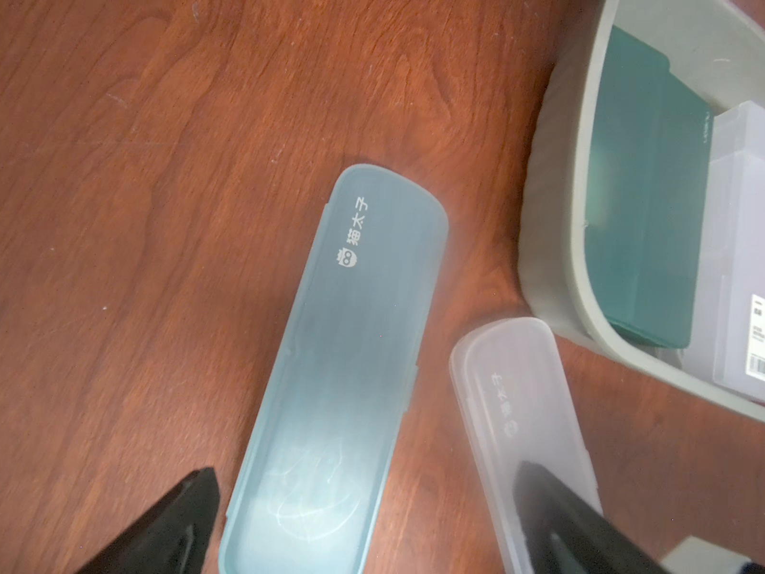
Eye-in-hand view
Operator: How should I move, left or right, to get my gripper in line with the translucent blue pencil case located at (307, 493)?
Robot: Left!
Operator: Along the line the hand is pointing, how far ahead of the fingertips does the translucent blue pencil case lie (inches)?
Robot: Something like 1.7 in.
Operator: wrist view, how much up or down to line the jaws with the translucent blue pencil case (inches)?
Robot: Target offset 2.9 in down.
